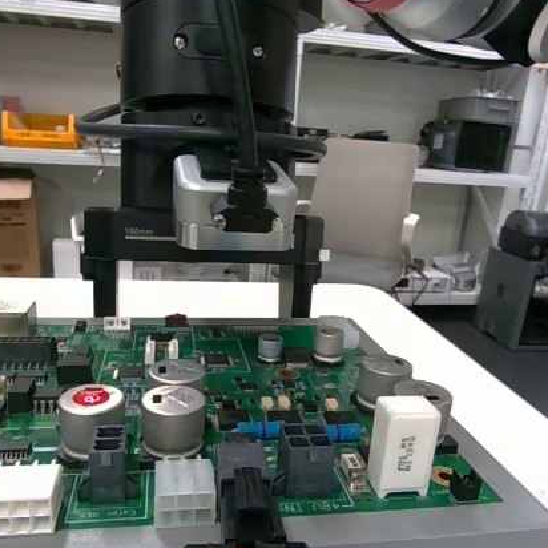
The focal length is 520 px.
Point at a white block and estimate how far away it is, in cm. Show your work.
Position in the image: (403, 446)
Edge pixels: (397, 493), (410, 397)
Size in pixels = √((410 − 397)² + (493 − 397)²) = 97 px
Real size ≈ 2.6 cm
Distance = focal length × real size ÷ size in pixels = 520 × 2.6 ÷ 97 = 13.9 cm
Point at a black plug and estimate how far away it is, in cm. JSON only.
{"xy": [249, 506], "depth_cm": 11.6}
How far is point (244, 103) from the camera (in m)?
0.18
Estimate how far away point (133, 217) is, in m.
0.24
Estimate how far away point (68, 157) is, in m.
2.30
